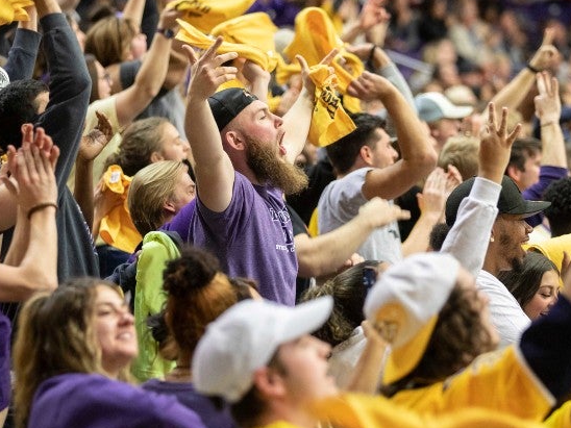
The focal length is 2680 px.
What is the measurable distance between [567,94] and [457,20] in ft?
25.5

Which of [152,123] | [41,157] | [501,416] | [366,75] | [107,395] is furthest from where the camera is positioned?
[152,123]

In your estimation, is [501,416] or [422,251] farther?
[422,251]

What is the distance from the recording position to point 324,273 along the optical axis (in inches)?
383

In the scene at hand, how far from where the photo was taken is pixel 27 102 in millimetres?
8731

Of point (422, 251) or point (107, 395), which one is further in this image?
point (422, 251)

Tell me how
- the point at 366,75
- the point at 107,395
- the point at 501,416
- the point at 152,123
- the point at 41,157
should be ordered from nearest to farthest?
the point at 501,416
the point at 107,395
the point at 41,157
the point at 366,75
the point at 152,123

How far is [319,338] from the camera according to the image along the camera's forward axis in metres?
8.38

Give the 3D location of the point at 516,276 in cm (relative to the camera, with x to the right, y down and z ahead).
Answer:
(83, 22, 961)

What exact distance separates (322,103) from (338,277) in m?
2.13

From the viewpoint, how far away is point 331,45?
483 inches

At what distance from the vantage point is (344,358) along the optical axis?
8213mm

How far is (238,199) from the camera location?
29.3ft

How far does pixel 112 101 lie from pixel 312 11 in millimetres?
1065

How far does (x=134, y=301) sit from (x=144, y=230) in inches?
45.5

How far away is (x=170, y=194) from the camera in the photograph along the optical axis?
9952 millimetres

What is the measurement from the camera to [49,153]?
7357mm

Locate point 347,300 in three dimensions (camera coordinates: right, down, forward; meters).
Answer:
(0.20, 0.27, 8.49)

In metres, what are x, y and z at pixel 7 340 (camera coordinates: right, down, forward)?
(-0.79, 0.36, 7.60)

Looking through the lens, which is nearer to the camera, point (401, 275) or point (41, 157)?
point (401, 275)

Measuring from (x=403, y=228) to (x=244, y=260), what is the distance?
3.89 metres

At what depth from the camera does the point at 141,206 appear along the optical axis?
393 inches

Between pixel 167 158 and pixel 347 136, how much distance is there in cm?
110
